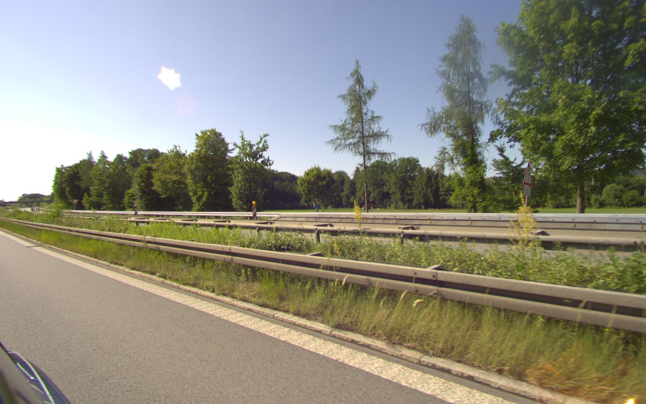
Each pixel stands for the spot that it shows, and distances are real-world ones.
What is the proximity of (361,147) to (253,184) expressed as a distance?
40.1ft

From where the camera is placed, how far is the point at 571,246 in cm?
473

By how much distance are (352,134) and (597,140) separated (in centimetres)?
1350

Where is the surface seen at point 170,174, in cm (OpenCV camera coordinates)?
(-2014, -359, 4678)

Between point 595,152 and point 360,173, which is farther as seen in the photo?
point 360,173

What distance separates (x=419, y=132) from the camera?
1983 centimetres

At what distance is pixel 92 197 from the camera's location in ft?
261

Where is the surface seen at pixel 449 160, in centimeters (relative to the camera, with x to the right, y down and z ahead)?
(706, -228, 1987)

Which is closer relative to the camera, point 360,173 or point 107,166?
point 360,173

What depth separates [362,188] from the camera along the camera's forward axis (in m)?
24.4

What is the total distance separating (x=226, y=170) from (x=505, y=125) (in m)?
27.0

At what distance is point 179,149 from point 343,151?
99.5 ft

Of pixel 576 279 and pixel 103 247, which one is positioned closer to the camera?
pixel 576 279

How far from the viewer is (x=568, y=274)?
397 centimetres

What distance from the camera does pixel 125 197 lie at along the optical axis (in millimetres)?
68195

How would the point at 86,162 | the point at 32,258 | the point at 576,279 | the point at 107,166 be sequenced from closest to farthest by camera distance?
1. the point at 576,279
2. the point at 32,258
3. the point at 107,166
4. the point at 86,162

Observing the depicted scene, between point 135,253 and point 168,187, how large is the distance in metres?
38.0

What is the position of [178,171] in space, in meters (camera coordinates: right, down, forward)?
(-19.02, -3.95, 46.34)

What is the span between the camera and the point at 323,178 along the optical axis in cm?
2917

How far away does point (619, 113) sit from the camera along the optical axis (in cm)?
1372

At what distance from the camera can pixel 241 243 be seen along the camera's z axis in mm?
7414

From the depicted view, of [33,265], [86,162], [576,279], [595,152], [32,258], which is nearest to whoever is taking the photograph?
[576,279]

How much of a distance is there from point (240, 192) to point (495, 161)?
21.1 meters
